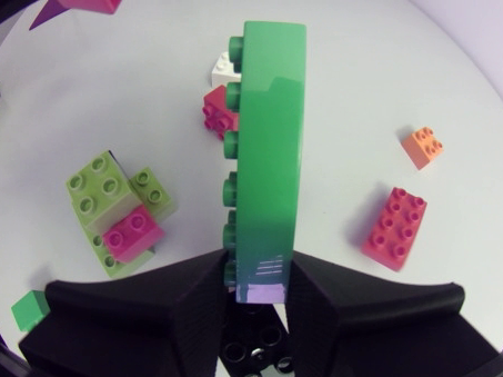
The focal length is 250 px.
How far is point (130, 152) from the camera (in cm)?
18.2
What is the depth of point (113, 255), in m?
0.116
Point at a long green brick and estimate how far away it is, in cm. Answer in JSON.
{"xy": [267, 53], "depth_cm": 7.3}
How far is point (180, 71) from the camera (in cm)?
22.2
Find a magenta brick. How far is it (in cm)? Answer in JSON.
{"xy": [137, 232], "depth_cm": 12.3}
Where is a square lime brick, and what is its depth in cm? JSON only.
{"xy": [104, 198], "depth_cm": 10.9}
